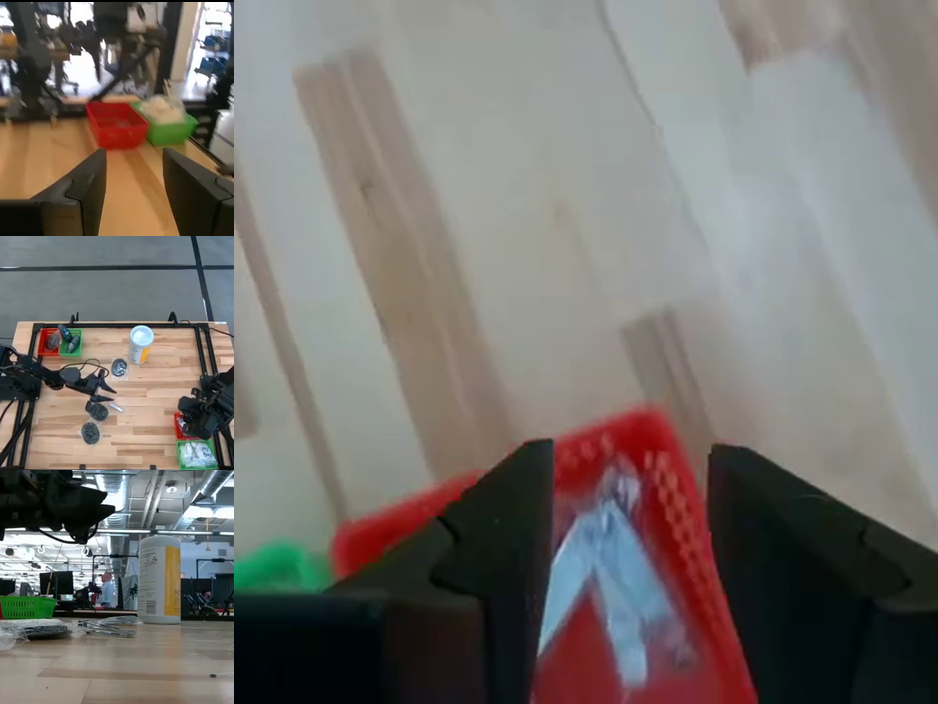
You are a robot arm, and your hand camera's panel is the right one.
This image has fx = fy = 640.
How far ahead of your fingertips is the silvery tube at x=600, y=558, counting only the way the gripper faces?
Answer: Approx. 10.3 cm
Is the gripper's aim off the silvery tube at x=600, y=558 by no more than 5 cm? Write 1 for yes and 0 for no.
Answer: 0
